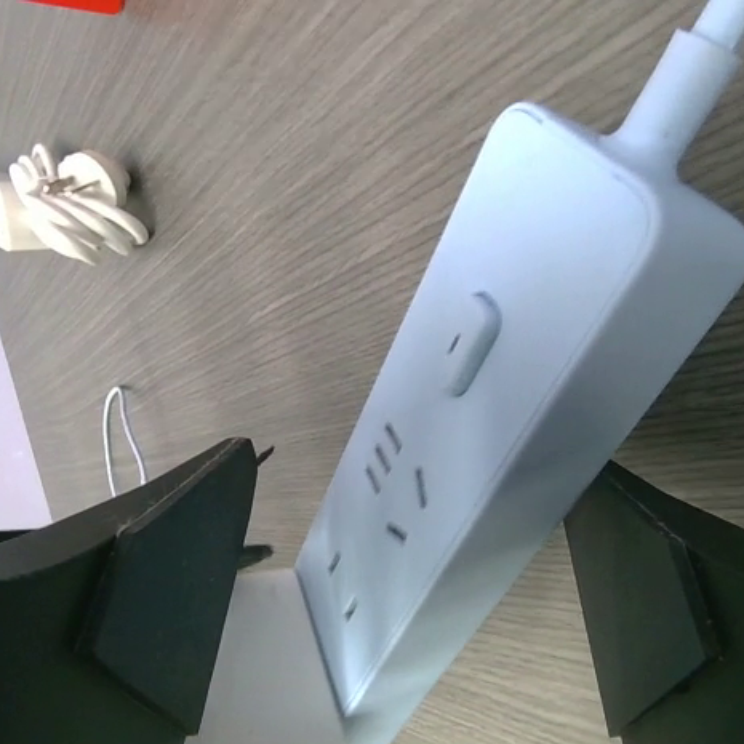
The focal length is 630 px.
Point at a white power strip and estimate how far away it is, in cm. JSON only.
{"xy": [581, 272], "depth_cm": 8.5}
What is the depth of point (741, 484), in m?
0.132
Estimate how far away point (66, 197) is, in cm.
30.7
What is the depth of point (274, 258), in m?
0.247
